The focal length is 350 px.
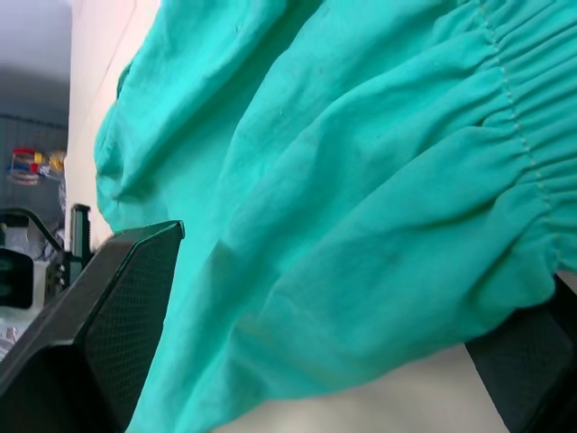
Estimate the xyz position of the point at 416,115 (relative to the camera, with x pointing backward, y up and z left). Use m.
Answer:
(-0.073, 0.020, -0.026)

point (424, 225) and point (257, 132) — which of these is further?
point (257, 132)

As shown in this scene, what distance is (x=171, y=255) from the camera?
3.52 inches

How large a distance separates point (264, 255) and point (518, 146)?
7.0 cm

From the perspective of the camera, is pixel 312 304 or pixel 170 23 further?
pixel 170 23

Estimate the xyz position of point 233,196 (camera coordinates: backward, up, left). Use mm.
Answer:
(-124, 6, 20)

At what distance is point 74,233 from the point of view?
298mm

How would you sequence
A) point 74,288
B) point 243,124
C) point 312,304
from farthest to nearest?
point 243,124
point 312,304
point 74,288

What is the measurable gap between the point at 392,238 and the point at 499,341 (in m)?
0.027

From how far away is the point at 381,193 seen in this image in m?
0.072

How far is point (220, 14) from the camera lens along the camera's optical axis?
13.7cm

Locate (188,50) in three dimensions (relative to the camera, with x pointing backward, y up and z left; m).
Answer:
(-0.155, 0.072, 0.044)

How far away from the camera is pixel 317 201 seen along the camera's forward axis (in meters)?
0.094

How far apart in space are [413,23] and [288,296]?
0.069 meters

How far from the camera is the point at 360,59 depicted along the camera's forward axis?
8.6 cm

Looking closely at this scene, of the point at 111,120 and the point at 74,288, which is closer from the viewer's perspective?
the point at 74,288

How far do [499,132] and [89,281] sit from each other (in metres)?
0.078

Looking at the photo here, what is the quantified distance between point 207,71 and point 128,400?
0.117 metres

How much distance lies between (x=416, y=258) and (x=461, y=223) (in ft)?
0.035

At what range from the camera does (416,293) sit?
6.9 cm

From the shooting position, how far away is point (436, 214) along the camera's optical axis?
66 mm

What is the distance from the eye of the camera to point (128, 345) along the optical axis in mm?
66

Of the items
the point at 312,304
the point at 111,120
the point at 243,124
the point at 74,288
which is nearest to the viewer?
the point at 74,288
